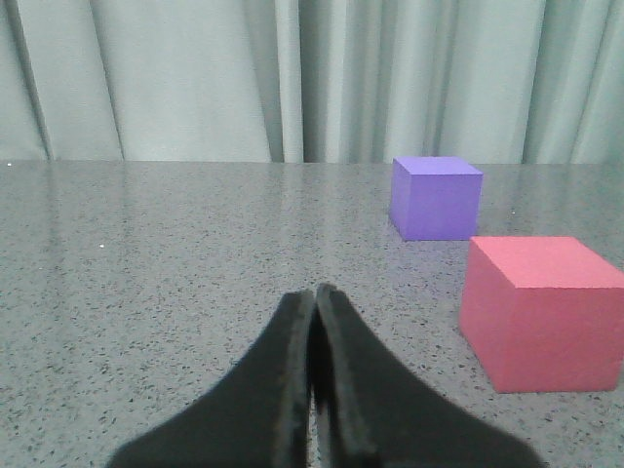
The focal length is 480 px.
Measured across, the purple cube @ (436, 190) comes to 0.078 metres.
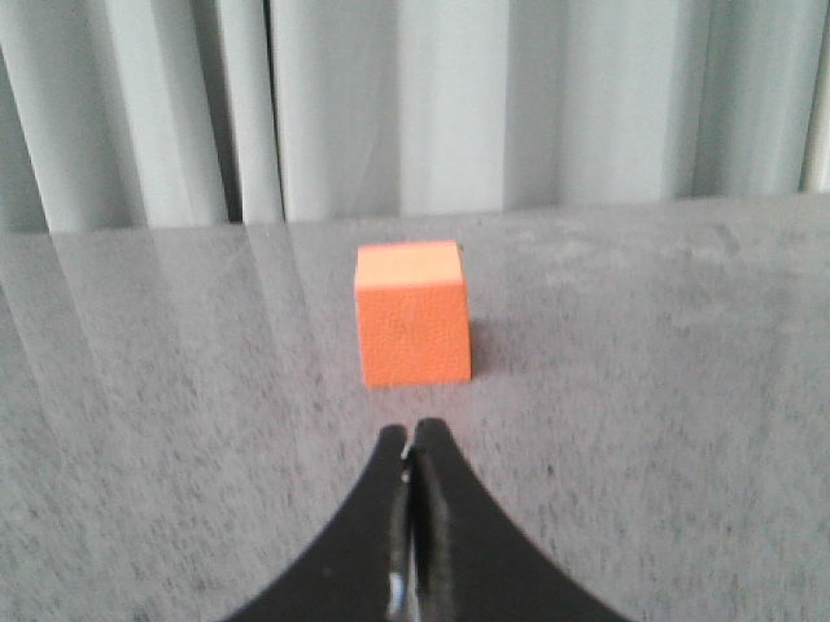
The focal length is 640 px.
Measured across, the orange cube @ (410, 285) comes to 0.057 metres.
